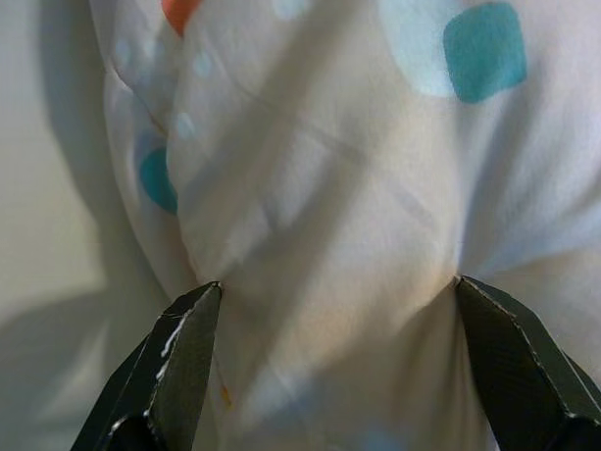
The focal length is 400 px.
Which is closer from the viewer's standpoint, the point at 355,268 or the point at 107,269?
the point at 355,268

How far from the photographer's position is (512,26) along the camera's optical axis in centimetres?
8.5

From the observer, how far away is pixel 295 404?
10.0 cm

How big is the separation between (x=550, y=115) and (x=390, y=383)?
0.235ft

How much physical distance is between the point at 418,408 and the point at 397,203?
50mm

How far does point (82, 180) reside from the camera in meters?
0.170

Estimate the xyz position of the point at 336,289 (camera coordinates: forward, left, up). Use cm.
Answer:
(9.5, -0.8, -1.5)

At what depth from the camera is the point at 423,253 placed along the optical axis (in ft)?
0.312

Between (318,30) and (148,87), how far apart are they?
0.062 meters

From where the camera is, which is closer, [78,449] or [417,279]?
[78,449]

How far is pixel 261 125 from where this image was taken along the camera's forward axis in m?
0.102

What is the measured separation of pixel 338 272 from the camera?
9.4 cm

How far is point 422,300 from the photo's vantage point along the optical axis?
0.317 ft

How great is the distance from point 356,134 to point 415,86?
0.017 metres

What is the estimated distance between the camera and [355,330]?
0.096m

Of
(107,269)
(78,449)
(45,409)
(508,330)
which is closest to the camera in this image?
(78,449)

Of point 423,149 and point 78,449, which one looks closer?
point 78,449

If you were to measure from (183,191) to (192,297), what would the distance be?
3.9cm

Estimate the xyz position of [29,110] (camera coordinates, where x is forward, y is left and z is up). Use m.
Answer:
(0.170, 0.113, 0.048)

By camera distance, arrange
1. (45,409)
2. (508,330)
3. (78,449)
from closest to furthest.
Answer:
(78,449), (508,330), (45,409)

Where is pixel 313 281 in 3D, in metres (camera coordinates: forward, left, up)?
(0.095, -0.003, -0.013)

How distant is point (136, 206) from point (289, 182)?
7.1 centimetres

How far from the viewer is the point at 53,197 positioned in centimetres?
16.3
